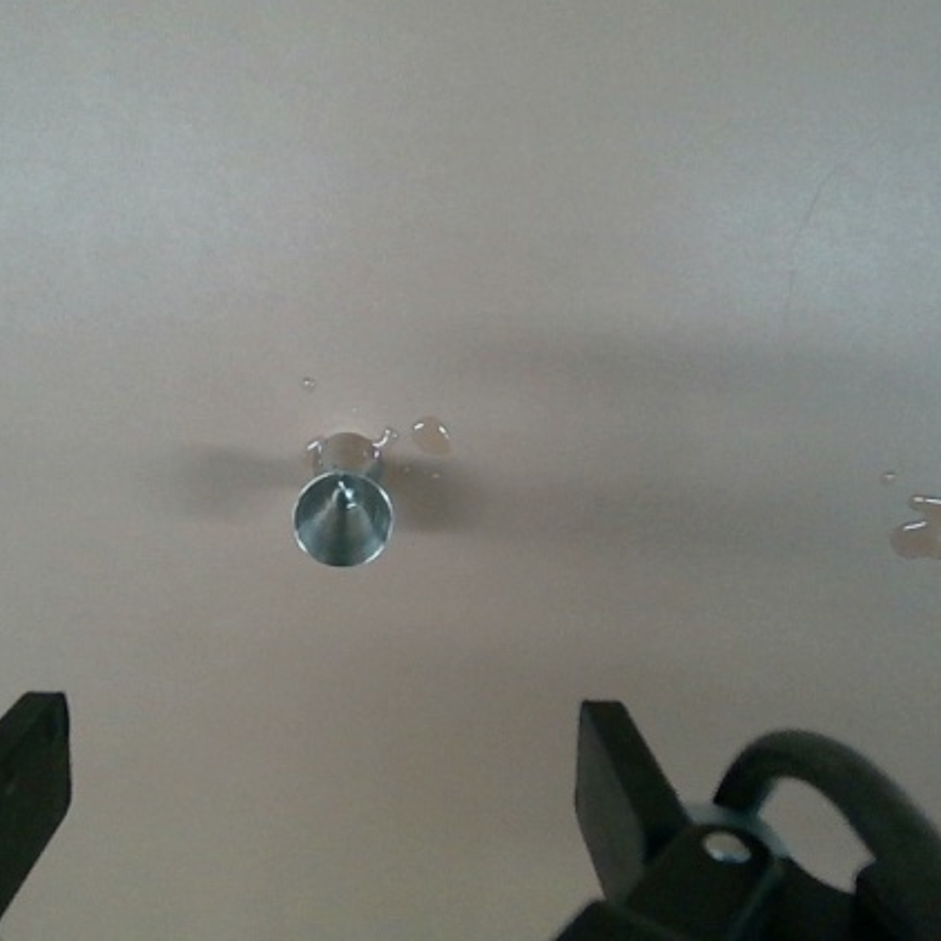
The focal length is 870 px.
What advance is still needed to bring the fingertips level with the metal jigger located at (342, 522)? Approximately 10.3 in.
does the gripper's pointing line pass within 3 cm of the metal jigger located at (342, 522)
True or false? true
